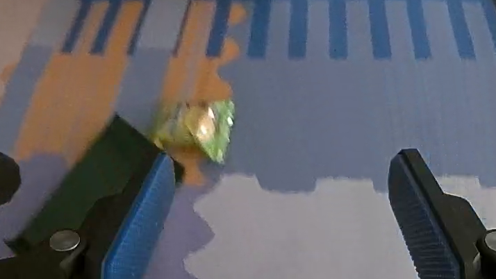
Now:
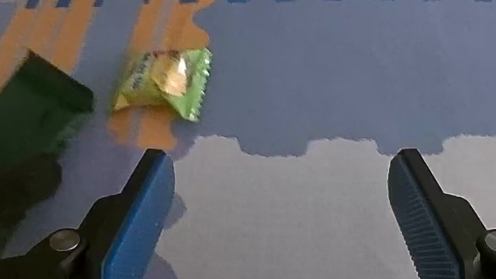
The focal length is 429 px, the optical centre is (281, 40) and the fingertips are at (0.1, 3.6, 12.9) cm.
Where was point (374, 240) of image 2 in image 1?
[372, 263]
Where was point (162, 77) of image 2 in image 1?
[194, 124]
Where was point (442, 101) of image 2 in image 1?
[430, 147]
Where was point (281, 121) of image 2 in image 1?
[294, 163]
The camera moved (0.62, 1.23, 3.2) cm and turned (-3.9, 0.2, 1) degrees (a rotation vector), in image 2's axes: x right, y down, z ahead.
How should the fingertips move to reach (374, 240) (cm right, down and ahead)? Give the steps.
Same point in image 1: (372, 263)
Lens distortion: too large to triangulate
Depth ≈ 13.5 cm
Right of the camera ≈ 3.2 cm
Down from the camera ≈ 6.9 cm
From the fingertips = (right, down, depth) - fingertips = (3.2, 6.9, 13.5) - (0.1, 3.6, 12.9) = (3.1, 3.3, 0.6) cm
Between the fingers? no
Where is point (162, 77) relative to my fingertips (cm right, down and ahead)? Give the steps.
Same point in image 1: (194, 124)
Lens distortion: small
With the camera's turn undone = (194, 124) rotated by (3.9, -0.2, -1) degrees = (195, 96)
Parallax in x = 195 - 162 = 33 px
Pixels from centre = 195 - 281 = -86 px
Depth = (focal length * move right - pixels from centre * move ahead) / parallax = (429 * 0.62 - (-86) * 3.2) / 33 = (265.98 - (-275.2)) / 33 = 541.18 / 33 = 16.4 cm
Right of the camera ≈ -4.7 cm
Down from the camera ≈ 1.5 cm
From the fingertips = (right, down, depth) - fingertips = (-4.7, 1.5, 16.4) - (0.1, 3.6, 12.9) = (-4.8, -2.1, 3.5) cm
Between the fingers? no
